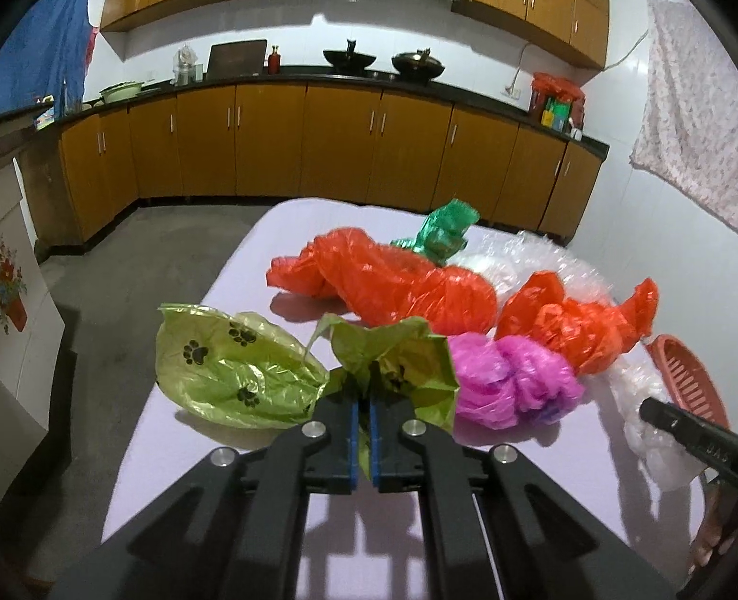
Out of the spot at (395, 202) and the spot at (313, 268), which is closer in?
A: the spot at (313, 268) B: the spot at (395, 202)
=> A
I'd like the distance from the camera to the spot at (482, 109).
A: 1.79 meters B: 1.24 meters
=> B
Find the depth of the spot at (221, 369).
A: 0.06 meters B: 0.13 meters
=> B
How far back from the lens is the spot at (183, 205)?
A: 0.78 meters B: 3.03 meters C: 1.54 meters D: 5.96 meters
=> C
From where this photo was taken, how far away is the spot at (287, 51)?
A: 2.52 meters B: 0.74 meters C: 4.66 meters D: 1.37 meters
=> D
How far away from the viewer does the spot at (482, 213) sit?
A: 3.38 meters B: 1.66 meters
=> B
